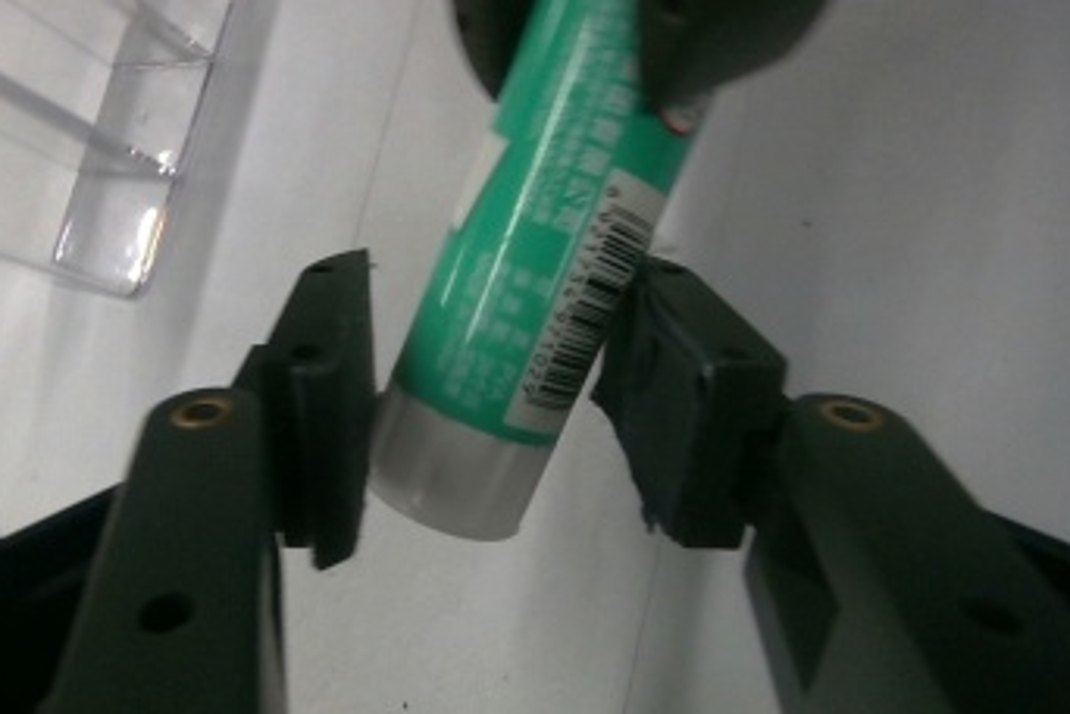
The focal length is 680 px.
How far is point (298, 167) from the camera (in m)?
0.197
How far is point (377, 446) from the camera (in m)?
0.081
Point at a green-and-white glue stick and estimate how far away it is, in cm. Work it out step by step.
Location: (580, 161)
Endpoints: (451, 230), (617, 295)
Apparent size = √((617 - 451)² + (295 - 230)²) = 178 px
True size ≈ 2.0 cm
Depth = focal length · true size / apparent size = 680 · 2.0 / 178 = 7.6 cm
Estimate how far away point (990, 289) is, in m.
0.113
